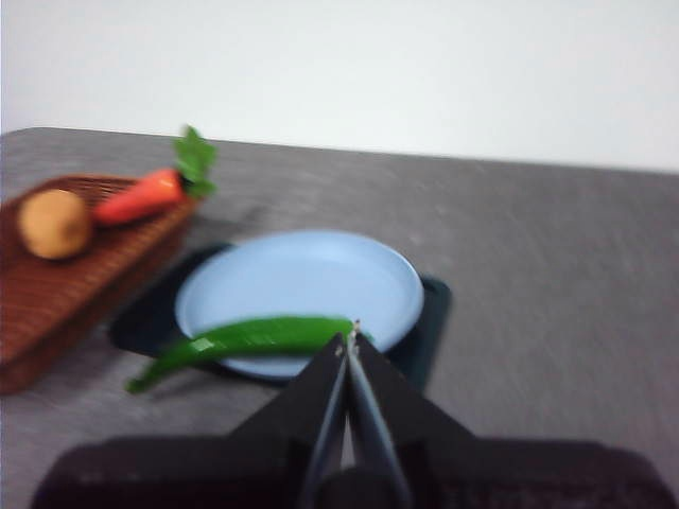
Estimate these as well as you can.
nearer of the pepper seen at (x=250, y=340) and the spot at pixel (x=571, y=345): The pepper seen at (x=250, y=340).
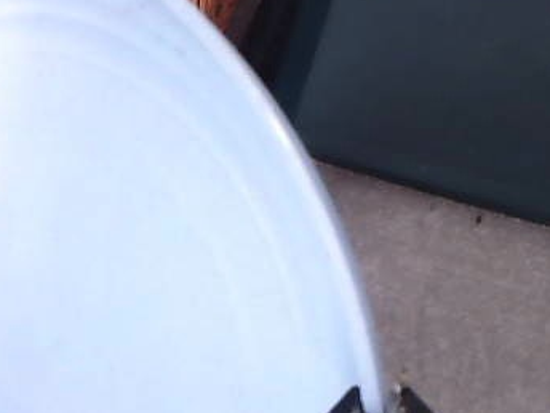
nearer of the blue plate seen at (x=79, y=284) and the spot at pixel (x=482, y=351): The blue plate seen at (x=79, y=284).
